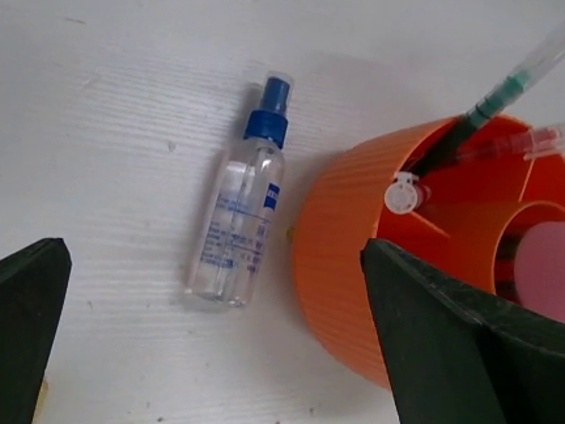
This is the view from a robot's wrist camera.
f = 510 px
- With 2cm more along my pointing direction, would I still be short of the round orange organiser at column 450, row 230? Write 1 for yes and 0 for no.
- 1
- How far do I need to slide sideways to line up with the round orange organiser (cm)? No need to be exact.
- 10cm to the right.
